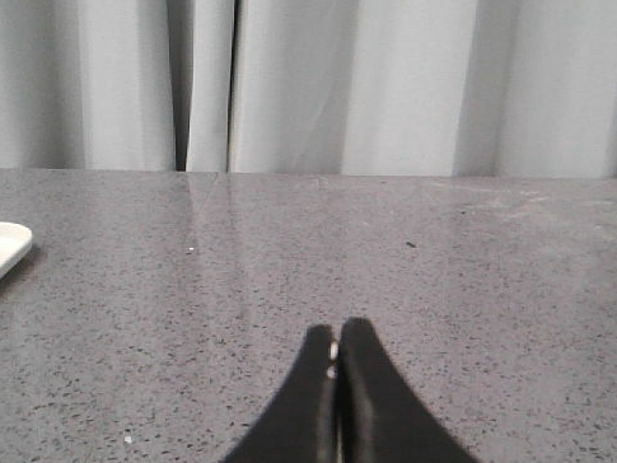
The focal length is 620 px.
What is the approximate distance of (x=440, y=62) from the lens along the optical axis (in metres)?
0.630

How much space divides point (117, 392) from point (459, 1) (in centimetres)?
48.7

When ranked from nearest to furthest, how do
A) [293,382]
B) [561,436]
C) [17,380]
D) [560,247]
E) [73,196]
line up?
[293,382]
[561,436]
[17,380]
[560,247]
[73,196]

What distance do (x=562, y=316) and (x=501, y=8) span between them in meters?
0.374

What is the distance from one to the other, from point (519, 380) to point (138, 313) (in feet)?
0.697

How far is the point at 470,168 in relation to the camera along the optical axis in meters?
0.683

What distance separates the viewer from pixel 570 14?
632 mm

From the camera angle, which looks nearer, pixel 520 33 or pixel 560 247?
pixel 560 247

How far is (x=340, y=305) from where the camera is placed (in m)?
0.384

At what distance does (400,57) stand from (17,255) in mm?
412

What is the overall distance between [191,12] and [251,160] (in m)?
0.157

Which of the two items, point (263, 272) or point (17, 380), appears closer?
point (17, 380)

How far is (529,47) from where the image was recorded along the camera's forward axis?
657mm

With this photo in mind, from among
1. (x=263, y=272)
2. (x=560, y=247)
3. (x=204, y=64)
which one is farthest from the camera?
(x=204, y=64)

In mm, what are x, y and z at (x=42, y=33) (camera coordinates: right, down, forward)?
(-262, -196, 626)

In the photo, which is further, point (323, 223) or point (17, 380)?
point (323, 223)

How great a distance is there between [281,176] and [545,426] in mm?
408

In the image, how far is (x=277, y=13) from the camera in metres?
0.600

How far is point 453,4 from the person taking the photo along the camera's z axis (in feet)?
1.987

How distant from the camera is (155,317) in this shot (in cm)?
36.7

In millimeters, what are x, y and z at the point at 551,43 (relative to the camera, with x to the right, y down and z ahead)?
(258, -199, 649)

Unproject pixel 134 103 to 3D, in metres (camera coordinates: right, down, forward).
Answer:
(-0.173, -0.127, 0.626)

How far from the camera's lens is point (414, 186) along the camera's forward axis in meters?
0.620
